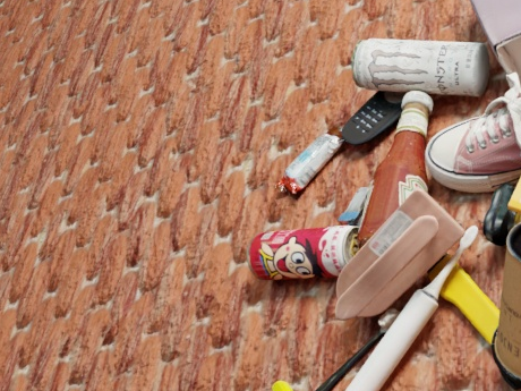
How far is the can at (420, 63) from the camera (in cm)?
115.1
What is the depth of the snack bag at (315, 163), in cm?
121.6
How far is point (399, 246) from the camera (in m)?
0.959
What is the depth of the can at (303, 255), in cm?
110.6
